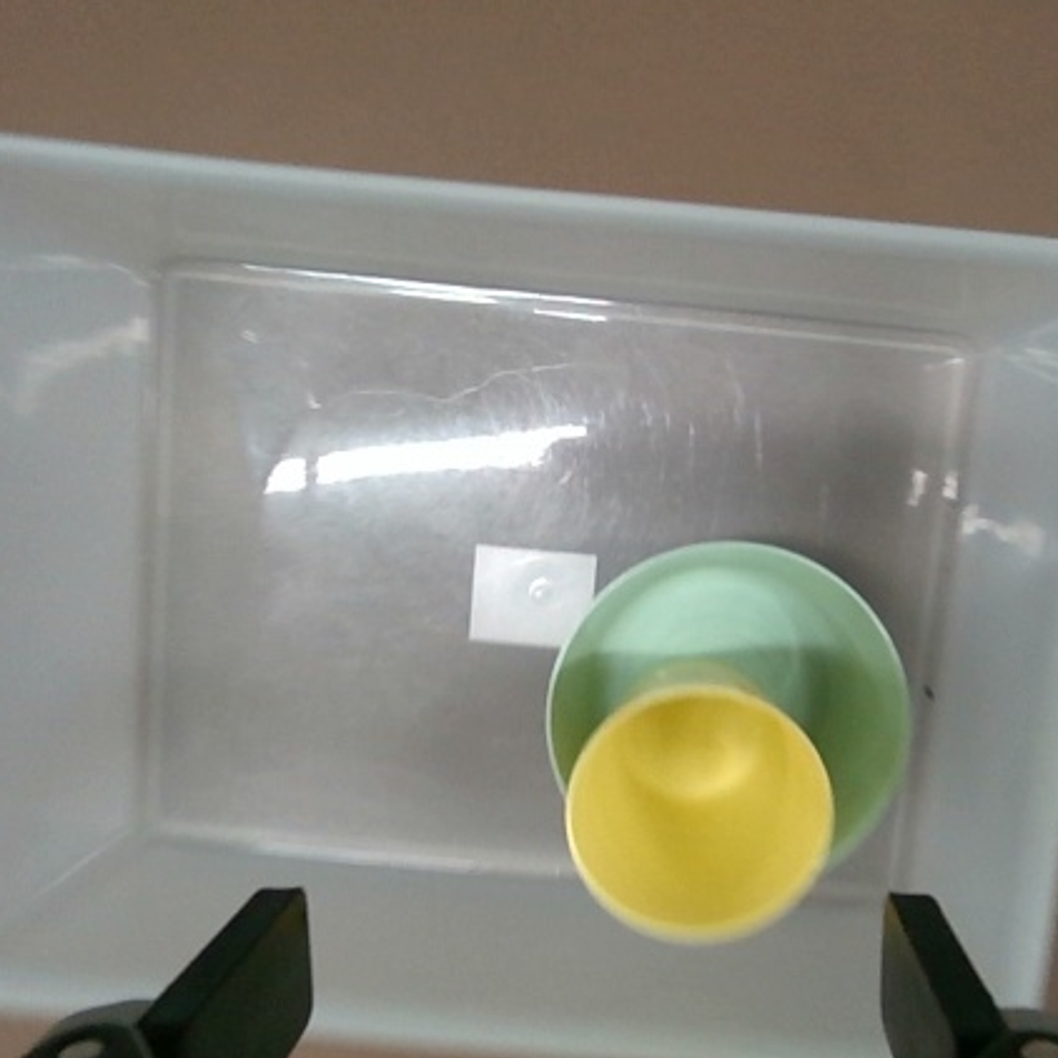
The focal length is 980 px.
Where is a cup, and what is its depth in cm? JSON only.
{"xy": [700, 813], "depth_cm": 35.4}
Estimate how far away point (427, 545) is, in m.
0.36
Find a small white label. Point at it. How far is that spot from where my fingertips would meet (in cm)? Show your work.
Where the fingertips would meet: at (596, 952), depth: about 16.4 cm
Small white label: at (530, 592), depth: about 36.4 cm
Forward = object depth - fingertip depth = 36.4 - 16.4 = 20.0 cm
Right of the fingertips: about -3.7 cm
Down from the fingertips: about -5.9 cm
Straight-line distance = sqrt(forward^2 + right^2 + down^2) = sqrt(20.0^2 + (-3.7)^2 + (-5.9)^2) = 21.2 cm
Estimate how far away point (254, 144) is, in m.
0.34
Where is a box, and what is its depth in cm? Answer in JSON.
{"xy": [36, 600], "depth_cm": 30.6}
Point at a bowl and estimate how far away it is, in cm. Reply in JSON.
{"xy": [823, 655], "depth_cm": 36.0}
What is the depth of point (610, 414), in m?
0.36
